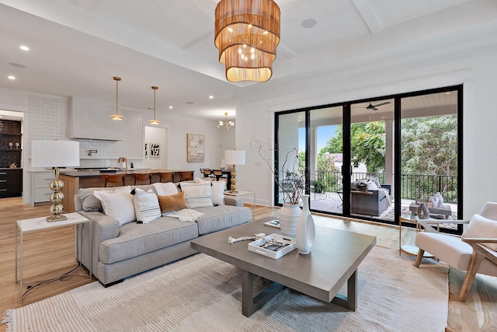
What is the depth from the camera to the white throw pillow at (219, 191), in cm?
384.8
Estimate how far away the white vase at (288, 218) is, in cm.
224.8
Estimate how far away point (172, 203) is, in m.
3.129
